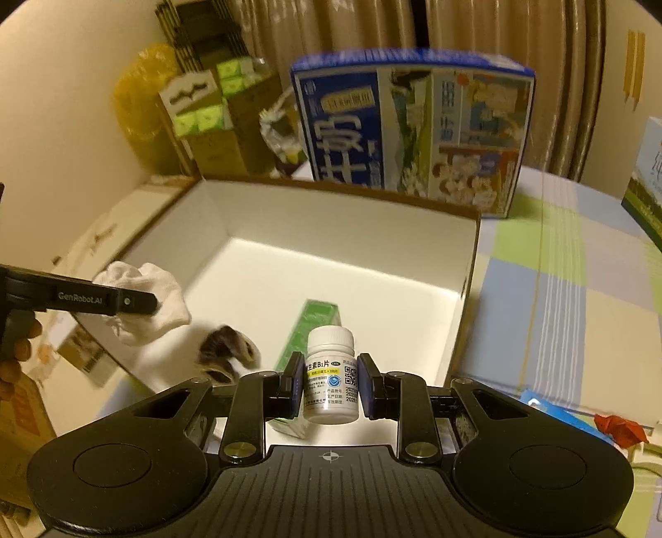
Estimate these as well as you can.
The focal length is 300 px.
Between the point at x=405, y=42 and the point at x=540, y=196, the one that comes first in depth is the point at x=540, y=196.
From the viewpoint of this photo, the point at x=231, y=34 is 48.0 inches away.
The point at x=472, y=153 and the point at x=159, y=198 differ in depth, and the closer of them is the point at x=472, y=153.
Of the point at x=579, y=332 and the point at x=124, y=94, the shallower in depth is the point at x=579, y=332.
